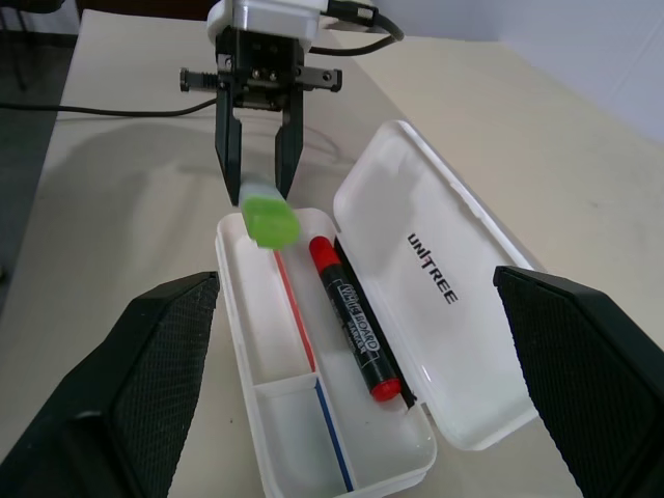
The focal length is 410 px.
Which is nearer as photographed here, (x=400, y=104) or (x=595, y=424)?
(x=595, y=424)

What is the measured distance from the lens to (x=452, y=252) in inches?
8.96

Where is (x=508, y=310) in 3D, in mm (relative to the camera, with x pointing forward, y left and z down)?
(96, -43, 15)

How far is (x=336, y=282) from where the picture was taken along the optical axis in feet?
0.90

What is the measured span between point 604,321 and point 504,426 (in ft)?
0.47

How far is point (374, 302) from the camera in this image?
0.28 m

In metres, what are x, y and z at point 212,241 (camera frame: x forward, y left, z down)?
(0.307, 0.086, -0.006)

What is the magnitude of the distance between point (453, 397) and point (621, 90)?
633 millimetres

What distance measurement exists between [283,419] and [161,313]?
0.17 meters

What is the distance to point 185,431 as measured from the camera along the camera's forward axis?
0.08m

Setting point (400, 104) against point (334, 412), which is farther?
point (400, 104)

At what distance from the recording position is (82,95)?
0.42m

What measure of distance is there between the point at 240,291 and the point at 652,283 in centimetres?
34.7

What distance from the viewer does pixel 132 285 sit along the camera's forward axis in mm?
268

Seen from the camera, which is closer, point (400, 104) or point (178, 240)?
point (178, 240)

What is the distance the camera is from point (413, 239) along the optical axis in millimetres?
254

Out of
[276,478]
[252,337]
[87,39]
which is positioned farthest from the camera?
[87,39]

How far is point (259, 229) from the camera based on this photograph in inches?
8.70

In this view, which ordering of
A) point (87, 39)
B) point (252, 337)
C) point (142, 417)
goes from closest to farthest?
1. point (142, 417)
2. point (252, 337)
3. point (87, 39)

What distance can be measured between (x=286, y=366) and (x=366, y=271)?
3.45 inches

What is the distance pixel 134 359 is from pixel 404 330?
0.21 m

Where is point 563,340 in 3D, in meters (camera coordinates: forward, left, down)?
(0.074, -0.044, 0.017)

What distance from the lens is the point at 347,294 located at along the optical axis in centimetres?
26.8
